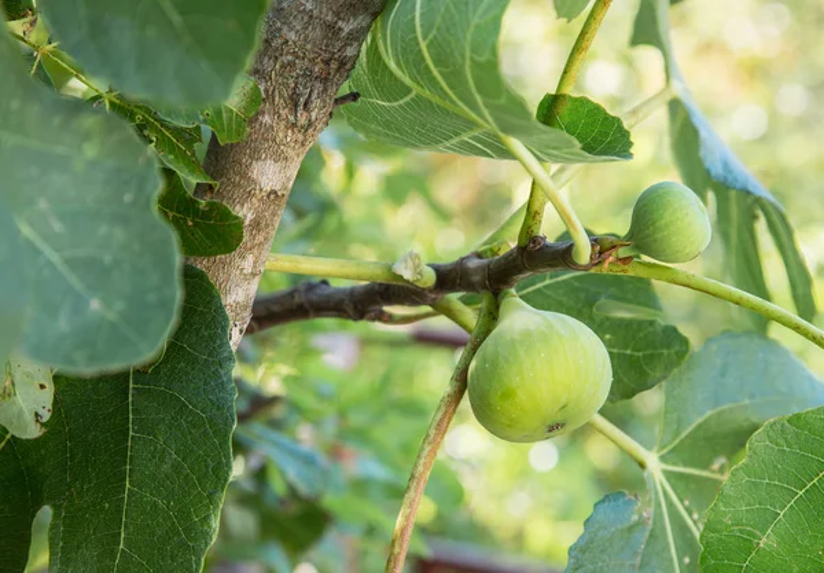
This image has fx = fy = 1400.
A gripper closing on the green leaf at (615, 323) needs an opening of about 6.1 cm.
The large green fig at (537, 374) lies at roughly 40.3 cm from the camera.
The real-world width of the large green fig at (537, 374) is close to 4.2 cm.
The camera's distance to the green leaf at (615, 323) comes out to 53.5 cm.
